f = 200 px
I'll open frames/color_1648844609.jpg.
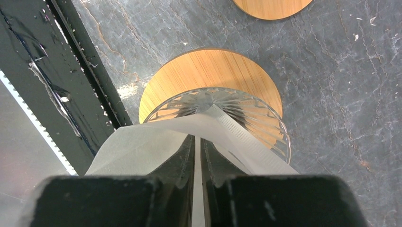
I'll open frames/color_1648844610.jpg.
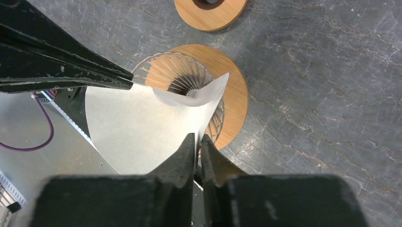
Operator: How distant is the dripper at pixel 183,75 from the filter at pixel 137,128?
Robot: 7.8 cm
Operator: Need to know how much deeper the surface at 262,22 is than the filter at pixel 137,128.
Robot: 14.0 cm
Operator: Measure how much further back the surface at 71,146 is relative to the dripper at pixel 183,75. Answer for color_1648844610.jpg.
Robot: 28.3 cm
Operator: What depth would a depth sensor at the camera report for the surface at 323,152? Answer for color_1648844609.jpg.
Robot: 35.8 cm
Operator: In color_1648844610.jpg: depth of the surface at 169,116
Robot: 16.4 cm
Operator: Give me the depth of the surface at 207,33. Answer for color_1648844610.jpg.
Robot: 34.6 cm
